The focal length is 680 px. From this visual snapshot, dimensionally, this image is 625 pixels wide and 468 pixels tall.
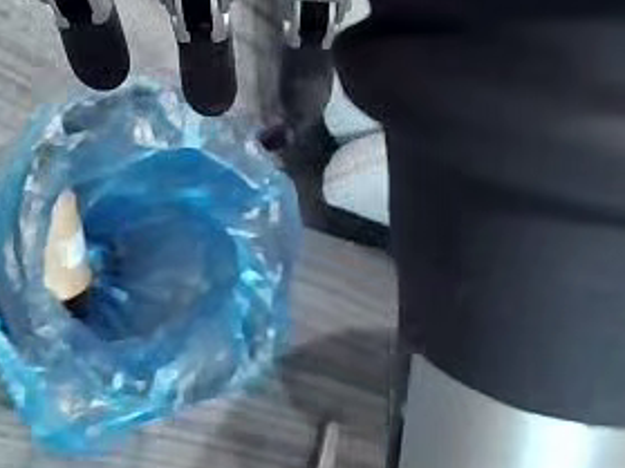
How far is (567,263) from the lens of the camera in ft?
0.209

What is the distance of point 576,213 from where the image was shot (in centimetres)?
6.1

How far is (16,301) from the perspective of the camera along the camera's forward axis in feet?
1.379

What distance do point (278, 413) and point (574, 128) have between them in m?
0.813

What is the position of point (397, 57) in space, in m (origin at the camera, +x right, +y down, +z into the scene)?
(0.008, -0.017, 0.064)

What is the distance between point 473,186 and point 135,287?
56.3cm

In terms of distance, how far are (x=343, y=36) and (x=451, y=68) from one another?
17 mm

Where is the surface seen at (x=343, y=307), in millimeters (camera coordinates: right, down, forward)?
(42, 100, 922)

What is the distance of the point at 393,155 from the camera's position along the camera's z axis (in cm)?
7.3

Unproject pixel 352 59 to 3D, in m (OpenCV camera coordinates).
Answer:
(0.004, -0.018, 0.070)

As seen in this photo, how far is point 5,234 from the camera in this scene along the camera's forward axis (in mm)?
427

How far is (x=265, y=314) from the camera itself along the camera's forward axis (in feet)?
1.723

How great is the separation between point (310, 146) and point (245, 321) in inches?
16.83

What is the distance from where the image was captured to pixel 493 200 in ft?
0.209

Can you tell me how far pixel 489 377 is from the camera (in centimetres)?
7.3

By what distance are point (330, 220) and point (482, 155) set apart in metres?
0.857

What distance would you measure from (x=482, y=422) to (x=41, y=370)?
39.3 cm

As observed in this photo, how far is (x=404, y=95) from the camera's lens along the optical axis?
64 millimetres
